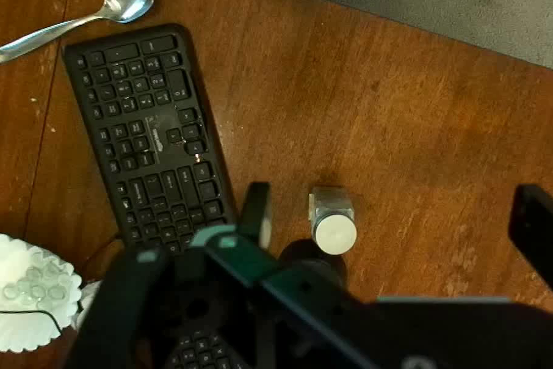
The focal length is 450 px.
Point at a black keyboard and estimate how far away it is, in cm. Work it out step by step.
Position in the image: (154, 124)
Opposite edges: (96, 157), (213, 124)
Span in the image = sqrt((213 - 96)**2 + (157 - 124)**2) = 122 px
Physical span ~ 13.7 cm
Distance from the camera = focal length * physical span / span in the image = 450 * 13.7 / 122 = 50.5 cm
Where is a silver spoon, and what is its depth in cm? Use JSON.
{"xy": [127, 2], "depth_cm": 48.4}
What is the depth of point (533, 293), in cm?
58.9
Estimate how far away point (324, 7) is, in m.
0.509
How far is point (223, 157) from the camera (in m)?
0.537
